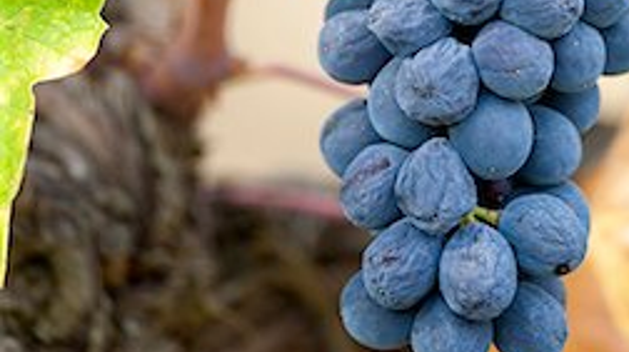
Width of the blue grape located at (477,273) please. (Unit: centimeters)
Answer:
1.2
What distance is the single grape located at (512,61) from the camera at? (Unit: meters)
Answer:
0.377
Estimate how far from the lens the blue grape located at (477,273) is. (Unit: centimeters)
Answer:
37.1
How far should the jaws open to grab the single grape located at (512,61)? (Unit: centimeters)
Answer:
1.4
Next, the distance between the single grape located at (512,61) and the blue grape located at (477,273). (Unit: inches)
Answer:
1.3
